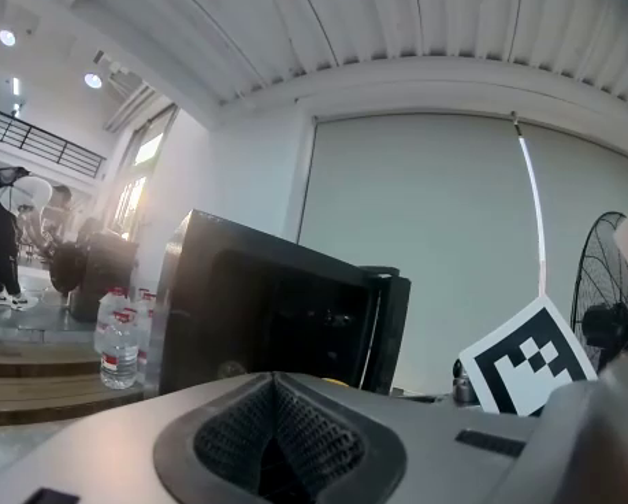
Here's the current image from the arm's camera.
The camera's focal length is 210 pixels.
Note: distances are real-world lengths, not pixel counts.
Measured point to point, the spot at (194, 102) and the spot at (236, 141) are 71 centimetres apart.
The spot at (236, 307) lies at roughly 53 centimetres from the camera.
Seen from the camera, the spot at (147, 217) lies at a depth of 233 centimetres.
Along the camera's viewing axis, the spot at (216, 121) is 220 centimetres out.
Measured from the camera, the spot at (236, 141) is 204 centimetres away.
